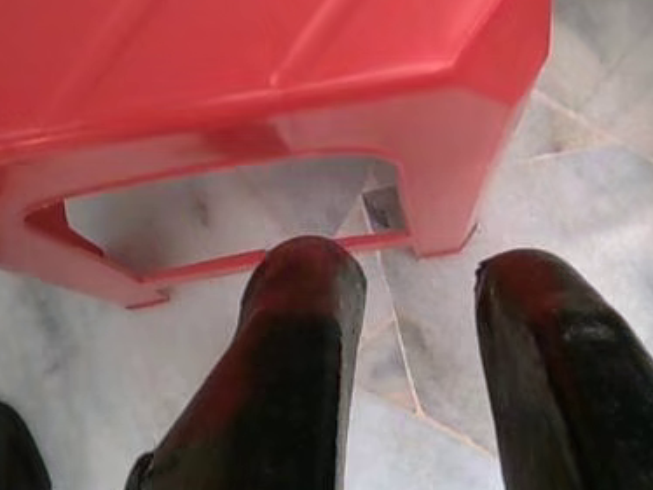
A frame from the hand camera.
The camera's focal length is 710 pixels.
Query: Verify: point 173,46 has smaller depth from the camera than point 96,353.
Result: yes
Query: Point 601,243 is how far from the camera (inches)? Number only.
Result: 24.8
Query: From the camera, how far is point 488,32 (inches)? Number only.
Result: 8.1
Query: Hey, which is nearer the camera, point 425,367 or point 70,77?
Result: point 70,77
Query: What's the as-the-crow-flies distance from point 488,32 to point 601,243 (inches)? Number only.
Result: 18.6
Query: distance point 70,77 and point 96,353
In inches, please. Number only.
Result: 18.5
